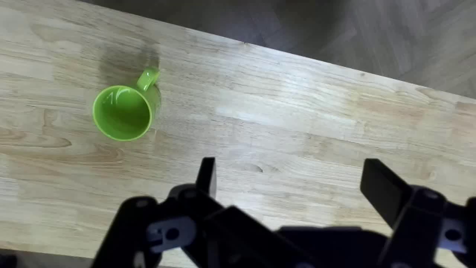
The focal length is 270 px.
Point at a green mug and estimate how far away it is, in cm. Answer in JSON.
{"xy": [126, 104], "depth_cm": 48.8}
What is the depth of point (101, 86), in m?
0.483
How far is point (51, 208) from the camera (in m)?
0.555
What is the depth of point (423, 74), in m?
1.268
